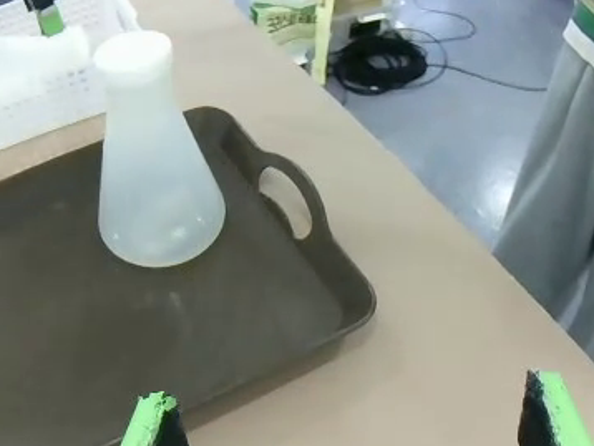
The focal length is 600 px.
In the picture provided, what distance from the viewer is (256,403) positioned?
397 millimetres

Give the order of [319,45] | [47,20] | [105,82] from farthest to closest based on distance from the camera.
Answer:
[319,45]
[47,20]
[105,82]

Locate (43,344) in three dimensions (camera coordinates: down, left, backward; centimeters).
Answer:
(8.8, 19.2, -42.0)

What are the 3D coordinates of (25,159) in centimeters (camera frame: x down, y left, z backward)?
(-6.6, 27.6, -56.9)

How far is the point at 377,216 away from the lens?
516 millimetres

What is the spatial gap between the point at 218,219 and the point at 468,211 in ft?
4.529

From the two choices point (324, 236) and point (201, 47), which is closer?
point (324, 236)

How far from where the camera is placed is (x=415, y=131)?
6.538 ft

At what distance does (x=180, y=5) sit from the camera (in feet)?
2.574

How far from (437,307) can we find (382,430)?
0.369 ft

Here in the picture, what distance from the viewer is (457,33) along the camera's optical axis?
245.1 cm

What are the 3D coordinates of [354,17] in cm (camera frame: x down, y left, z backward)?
(-80.6, -21.4, -225.6)

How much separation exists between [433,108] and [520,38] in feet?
2.411

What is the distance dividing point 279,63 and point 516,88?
177.6 cm

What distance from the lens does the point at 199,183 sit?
0.450 metres

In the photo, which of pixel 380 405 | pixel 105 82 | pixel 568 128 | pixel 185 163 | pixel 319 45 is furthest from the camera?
pixel 319 45

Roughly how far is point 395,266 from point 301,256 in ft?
0.251

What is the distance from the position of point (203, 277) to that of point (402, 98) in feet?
5.880

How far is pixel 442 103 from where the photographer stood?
210.7cm

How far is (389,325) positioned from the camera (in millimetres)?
440

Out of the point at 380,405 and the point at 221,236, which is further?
the point at 221,236

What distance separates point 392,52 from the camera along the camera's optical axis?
2.236 meters

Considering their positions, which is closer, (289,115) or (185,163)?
(185,163)
